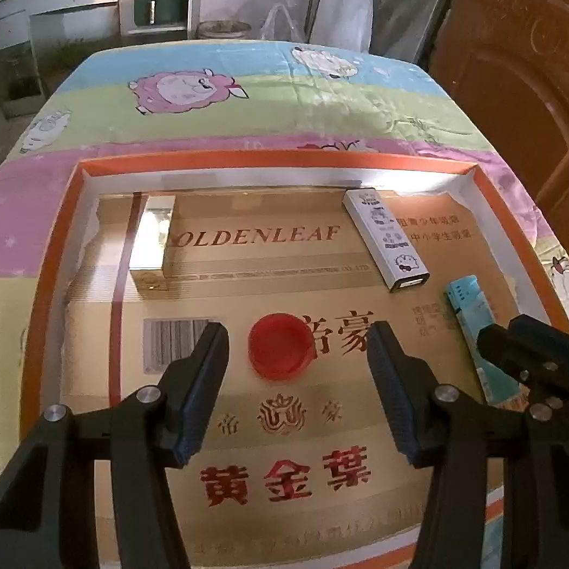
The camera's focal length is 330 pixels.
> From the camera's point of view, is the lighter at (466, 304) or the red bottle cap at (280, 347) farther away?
The lighter.
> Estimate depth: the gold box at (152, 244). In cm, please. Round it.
16 cm.
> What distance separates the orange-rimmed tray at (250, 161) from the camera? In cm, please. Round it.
21 cm.
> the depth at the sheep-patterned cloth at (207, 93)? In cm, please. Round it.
30 cm.
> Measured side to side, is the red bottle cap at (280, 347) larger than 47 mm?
Nope.
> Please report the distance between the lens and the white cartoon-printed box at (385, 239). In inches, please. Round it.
8 in.
